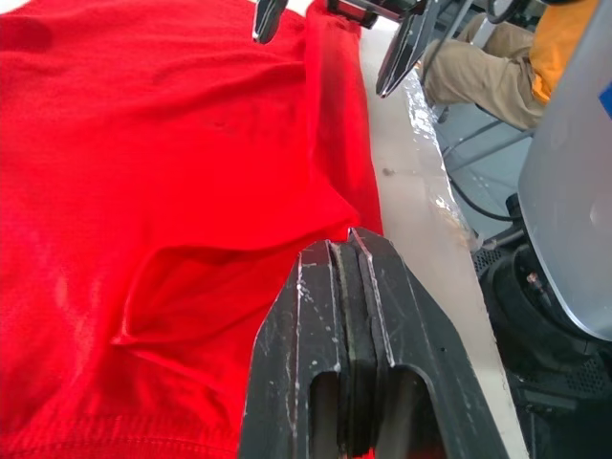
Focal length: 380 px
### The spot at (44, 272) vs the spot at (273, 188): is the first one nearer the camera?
Yes

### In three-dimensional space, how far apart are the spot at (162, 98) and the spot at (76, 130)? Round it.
5cm

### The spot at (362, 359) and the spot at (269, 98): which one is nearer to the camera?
The spot at (362, 359)

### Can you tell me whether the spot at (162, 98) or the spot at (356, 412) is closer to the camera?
The spot at (356, 412)

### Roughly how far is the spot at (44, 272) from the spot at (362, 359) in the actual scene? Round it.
14cm

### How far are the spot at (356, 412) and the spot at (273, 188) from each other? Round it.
15cm

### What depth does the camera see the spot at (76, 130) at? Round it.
19cm

